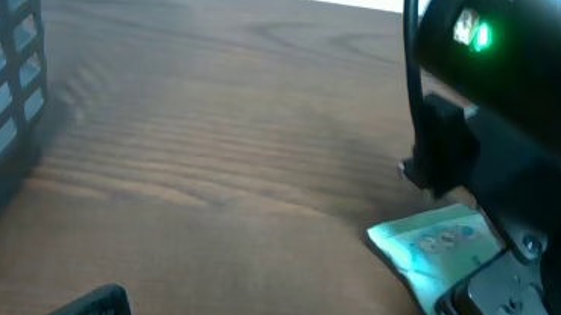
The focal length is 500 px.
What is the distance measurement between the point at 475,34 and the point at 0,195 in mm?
292

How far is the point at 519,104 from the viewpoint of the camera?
4.35 inches

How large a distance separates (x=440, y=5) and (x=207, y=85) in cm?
33.1

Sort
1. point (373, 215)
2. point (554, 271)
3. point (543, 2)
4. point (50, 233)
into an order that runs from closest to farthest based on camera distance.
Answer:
point (543, 2) → point (554, 271) → point (50, 233) → point (373, 215)

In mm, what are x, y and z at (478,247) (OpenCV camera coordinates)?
(116, 53, 278)

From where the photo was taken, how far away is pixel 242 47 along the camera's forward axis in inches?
18.96

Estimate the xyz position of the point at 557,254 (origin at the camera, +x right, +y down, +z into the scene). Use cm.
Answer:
(9.8, 3.5, 16.2)

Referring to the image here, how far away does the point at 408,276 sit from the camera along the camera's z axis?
268mm

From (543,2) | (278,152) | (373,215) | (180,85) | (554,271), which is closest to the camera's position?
(543,2)

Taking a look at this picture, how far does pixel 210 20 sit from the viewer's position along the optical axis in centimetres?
51.6

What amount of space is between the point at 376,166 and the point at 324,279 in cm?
11.0

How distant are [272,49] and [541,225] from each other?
0.355 m

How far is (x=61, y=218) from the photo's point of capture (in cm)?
31.4

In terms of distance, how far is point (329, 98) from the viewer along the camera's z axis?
0.430 meters

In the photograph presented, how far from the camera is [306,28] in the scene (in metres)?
0.526

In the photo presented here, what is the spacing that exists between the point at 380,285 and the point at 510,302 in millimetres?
125

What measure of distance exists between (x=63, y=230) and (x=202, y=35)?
0.818 ft

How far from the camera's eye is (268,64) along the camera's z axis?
1.516ft

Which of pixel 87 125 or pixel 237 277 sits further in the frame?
pixel 87 125

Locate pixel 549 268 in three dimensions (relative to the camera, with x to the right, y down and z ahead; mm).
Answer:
(96, 40, 165)

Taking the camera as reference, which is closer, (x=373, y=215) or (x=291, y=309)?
(x=291, y=309)

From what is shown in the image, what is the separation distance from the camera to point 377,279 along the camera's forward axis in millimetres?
292
